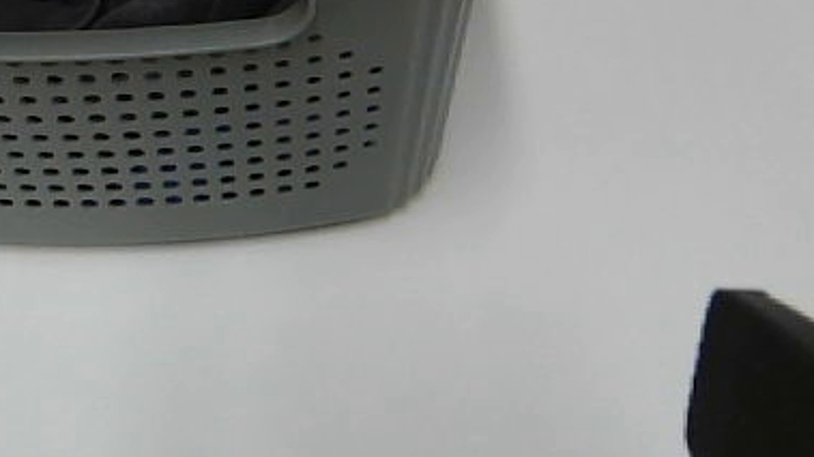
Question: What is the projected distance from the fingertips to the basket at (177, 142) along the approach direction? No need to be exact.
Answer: About 22 cm.

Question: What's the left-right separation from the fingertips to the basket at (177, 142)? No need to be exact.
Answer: 3 cm left.

